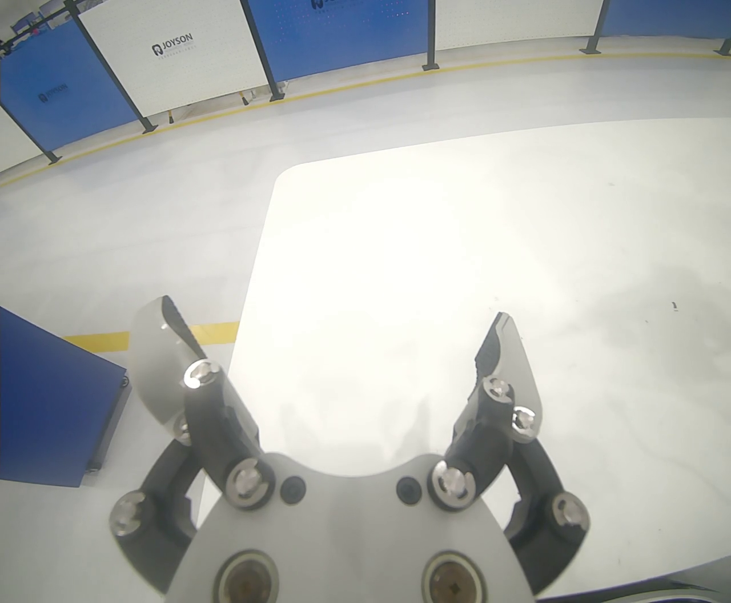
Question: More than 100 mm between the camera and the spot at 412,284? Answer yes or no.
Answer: yes

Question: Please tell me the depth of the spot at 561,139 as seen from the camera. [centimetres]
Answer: The camera is 44.8 cm from the spot at 561,139.

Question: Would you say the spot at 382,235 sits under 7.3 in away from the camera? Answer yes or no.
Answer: no

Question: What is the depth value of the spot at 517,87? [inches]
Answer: Looks like 76.1 in.

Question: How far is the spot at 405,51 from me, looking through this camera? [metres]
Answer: I'd estimate 2.298 m.

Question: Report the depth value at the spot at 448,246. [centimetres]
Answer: It's about 35.8 cm away.

